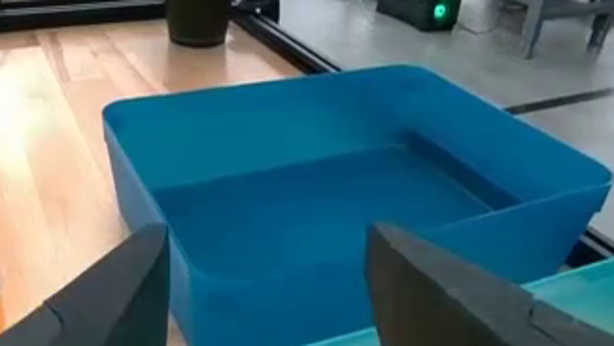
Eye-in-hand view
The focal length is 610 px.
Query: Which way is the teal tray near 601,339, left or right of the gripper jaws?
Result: right
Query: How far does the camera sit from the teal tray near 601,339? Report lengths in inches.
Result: 2.6 inches
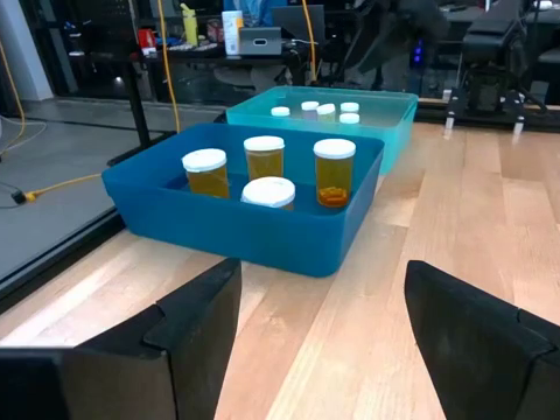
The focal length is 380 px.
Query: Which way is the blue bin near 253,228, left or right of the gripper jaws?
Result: left
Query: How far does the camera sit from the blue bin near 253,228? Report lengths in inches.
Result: 12.6 inches
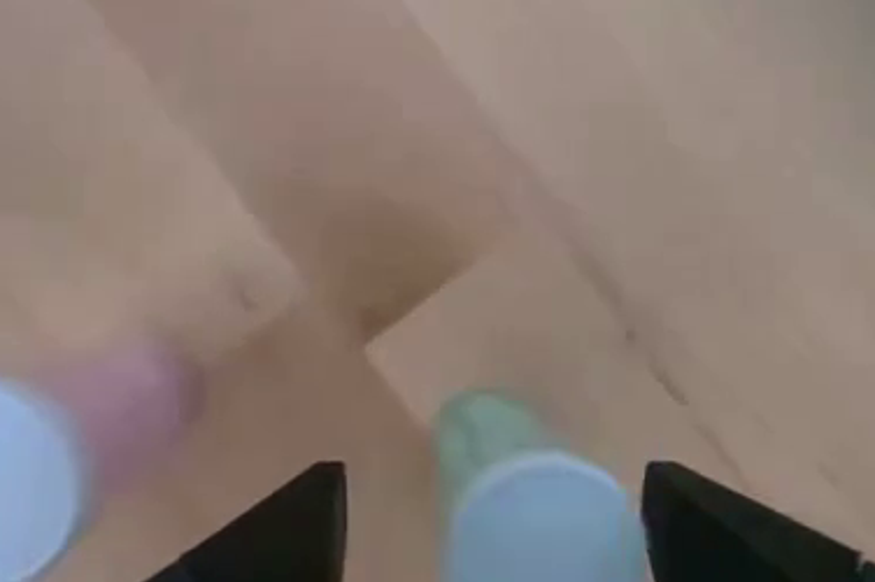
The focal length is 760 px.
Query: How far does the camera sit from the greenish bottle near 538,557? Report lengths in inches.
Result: 3.5 inches
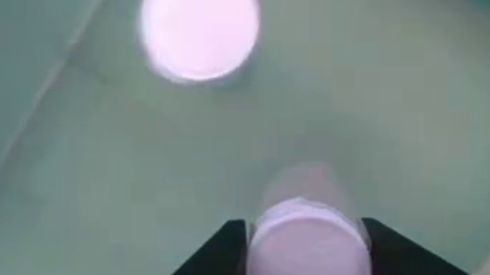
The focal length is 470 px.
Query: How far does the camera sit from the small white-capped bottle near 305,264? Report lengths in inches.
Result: 3.7 inches
